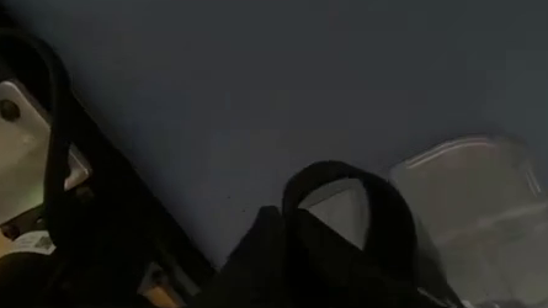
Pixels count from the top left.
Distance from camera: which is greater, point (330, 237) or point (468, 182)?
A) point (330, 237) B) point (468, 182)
B
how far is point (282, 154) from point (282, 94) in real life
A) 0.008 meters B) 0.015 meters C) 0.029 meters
C
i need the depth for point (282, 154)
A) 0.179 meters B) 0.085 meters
A
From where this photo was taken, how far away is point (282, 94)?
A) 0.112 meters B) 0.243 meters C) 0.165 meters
C
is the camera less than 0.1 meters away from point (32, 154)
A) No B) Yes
A
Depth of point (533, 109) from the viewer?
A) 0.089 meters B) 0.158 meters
B
